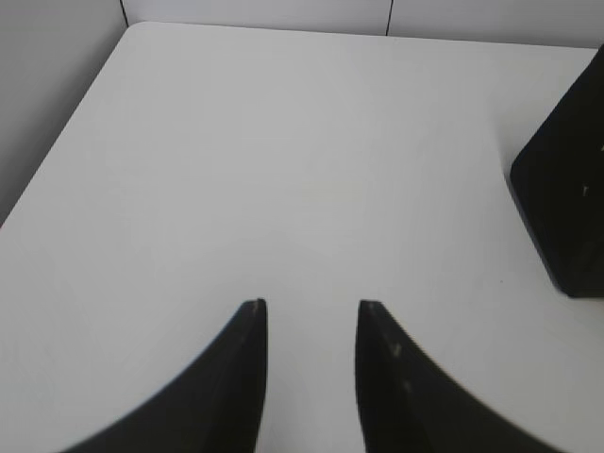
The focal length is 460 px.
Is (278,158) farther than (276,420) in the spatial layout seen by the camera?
Yes

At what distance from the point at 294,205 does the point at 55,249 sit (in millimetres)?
191

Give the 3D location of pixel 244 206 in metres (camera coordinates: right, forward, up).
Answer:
(-0.051, 0.397, 0.006)

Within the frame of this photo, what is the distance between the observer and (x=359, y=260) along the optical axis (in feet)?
1.196

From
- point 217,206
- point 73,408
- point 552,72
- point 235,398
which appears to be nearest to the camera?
point 235,398

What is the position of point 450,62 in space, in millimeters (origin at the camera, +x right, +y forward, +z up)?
(180, 574, 185)

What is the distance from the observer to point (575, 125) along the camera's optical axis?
0.345m

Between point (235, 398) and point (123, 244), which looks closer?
point (235, 398)

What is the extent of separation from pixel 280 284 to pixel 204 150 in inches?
6.62

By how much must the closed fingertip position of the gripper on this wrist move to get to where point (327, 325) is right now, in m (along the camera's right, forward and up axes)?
(0.014, 0.206, -0.046)

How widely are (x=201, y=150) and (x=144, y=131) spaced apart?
6.4 centimetres

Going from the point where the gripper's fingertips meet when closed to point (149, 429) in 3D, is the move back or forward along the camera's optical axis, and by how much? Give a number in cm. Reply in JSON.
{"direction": "back", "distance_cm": 5.4}

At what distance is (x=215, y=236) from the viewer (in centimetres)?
37.3

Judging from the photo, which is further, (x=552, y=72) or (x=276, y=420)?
(x=552, y=72)

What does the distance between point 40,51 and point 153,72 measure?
11.5cm

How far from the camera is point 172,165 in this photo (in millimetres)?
427

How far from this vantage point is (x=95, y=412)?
281 millimetres

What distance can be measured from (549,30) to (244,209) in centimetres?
48.6

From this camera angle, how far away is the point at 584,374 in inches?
12.26

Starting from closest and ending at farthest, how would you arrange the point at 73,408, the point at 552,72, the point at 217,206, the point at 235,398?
the point at 235,398
the point at 73,408
the point at 217,206
the point at 552,72

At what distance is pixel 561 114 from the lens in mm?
362

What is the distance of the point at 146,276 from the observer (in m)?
0.346

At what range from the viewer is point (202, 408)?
72mm

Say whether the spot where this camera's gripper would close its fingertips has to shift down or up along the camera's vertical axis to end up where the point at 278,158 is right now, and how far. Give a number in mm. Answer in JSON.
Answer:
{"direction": "up", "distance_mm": 85}

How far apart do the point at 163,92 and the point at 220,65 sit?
0.264ft

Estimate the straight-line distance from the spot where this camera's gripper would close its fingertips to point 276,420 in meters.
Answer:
0.188

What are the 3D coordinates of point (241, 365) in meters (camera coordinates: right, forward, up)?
(-0.012, 0.086, -0.028)
